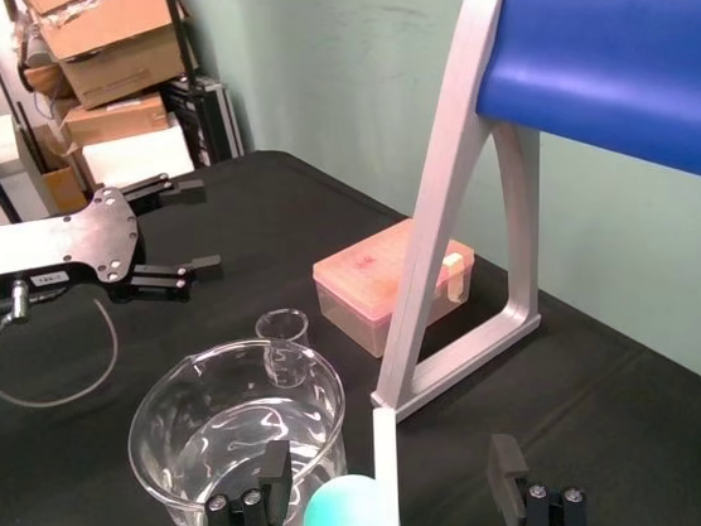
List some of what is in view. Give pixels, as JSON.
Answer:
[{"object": "stirring rod", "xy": [385, 488]}]

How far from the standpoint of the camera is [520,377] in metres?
0.370

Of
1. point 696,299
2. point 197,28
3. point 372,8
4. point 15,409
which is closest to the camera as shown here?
point 15,409

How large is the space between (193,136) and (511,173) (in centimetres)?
154.3

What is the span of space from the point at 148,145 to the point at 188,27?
44.6 cm

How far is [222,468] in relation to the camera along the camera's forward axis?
25.3cm

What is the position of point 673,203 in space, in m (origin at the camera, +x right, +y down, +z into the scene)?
(0.386, -0.071, 0.583)

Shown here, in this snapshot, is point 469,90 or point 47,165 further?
point 47,165

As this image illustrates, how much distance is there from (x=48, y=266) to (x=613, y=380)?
1.316 feet

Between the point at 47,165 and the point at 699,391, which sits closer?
the point at 699,391

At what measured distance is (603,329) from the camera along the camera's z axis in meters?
0.404

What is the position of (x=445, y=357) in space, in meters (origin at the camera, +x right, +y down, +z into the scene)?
(0.072, 0.071, 0.370)

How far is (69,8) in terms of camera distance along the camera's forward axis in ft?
4.668

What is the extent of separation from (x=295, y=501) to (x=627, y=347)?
1.016 feet

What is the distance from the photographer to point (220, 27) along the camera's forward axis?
57.65 inches

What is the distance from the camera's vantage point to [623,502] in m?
0.285

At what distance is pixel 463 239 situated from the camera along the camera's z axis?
940 millimetres

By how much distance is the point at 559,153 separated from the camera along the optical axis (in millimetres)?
691
